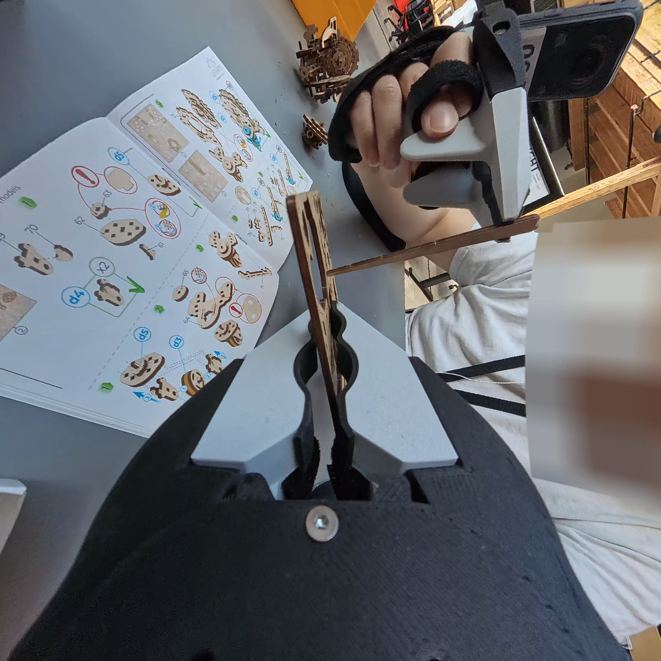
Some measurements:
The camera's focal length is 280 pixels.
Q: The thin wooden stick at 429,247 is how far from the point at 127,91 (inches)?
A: I get 8 in.
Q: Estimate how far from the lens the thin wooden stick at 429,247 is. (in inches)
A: Somewhere near 6 in.
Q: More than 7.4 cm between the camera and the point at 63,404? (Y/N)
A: Y.
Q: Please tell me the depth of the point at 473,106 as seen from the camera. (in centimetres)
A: I'd estimate 15 cm.
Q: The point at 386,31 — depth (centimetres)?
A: Estimated at 472 cm.
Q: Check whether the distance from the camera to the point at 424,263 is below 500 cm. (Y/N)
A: Y.
